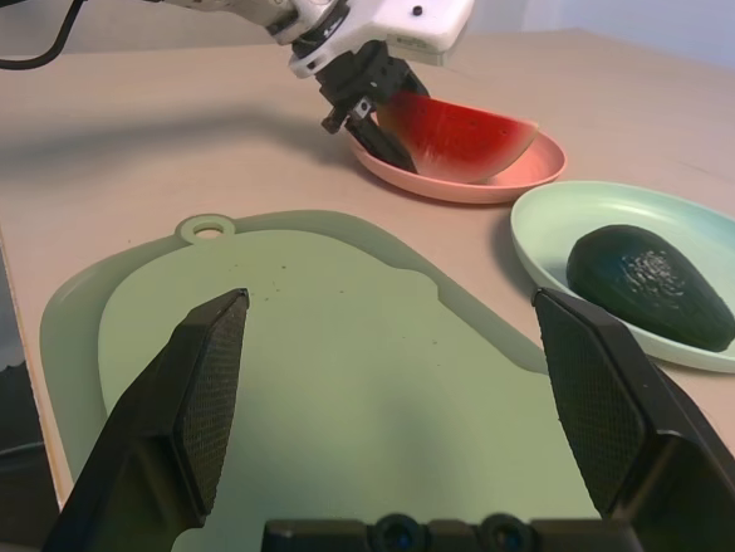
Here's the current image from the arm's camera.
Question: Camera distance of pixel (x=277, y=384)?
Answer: Close to 23.2 centimeters.

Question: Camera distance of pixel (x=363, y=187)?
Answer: Close to 40.9 centimeters.

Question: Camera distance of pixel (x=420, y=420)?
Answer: Close to 22.7 centimeters.

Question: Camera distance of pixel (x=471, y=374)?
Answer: Close to 25.4 centimeters.

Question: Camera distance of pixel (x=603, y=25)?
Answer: Close to 104.3 centimeters.

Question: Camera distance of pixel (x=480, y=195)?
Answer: Close to 39.0 centimeters.

